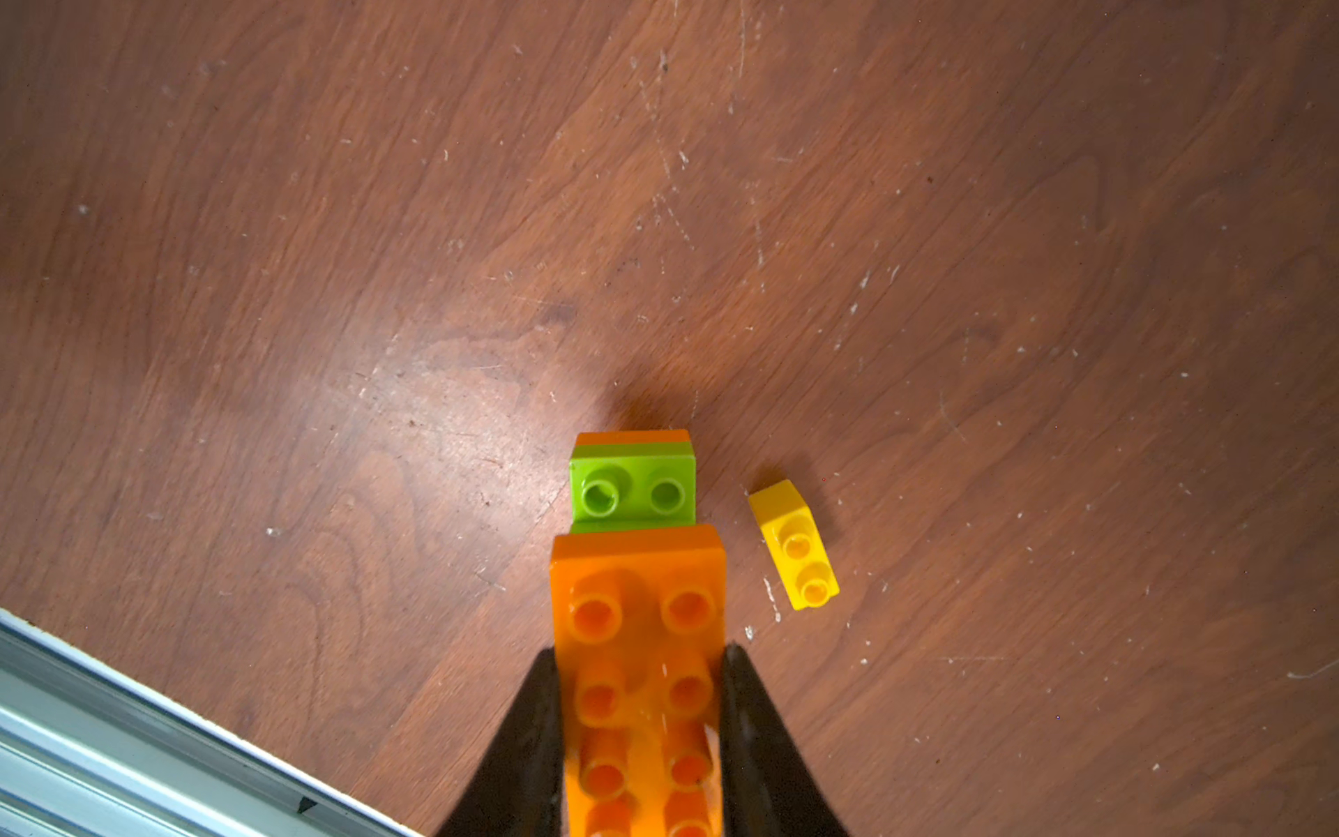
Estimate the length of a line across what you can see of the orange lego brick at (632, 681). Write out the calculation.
Real size ≈ 2.9 cm
Opposite edges: (561, 681), (720, 681)
Size in pixels = 720 - 561 = 159 px
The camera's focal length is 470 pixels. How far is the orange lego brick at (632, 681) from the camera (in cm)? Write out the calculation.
Distance from the camera = focal length × real size / size in pixels = 470 × 2.9 / 159 = 8.6 cm
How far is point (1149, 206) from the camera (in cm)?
14.0
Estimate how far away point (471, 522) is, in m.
0.163
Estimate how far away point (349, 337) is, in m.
0.147
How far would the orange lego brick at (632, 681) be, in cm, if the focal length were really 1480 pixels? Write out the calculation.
Distance from the camera = focal length × real size / size in pixels = 1480 × 2.9 / 159 = 27.0 cm
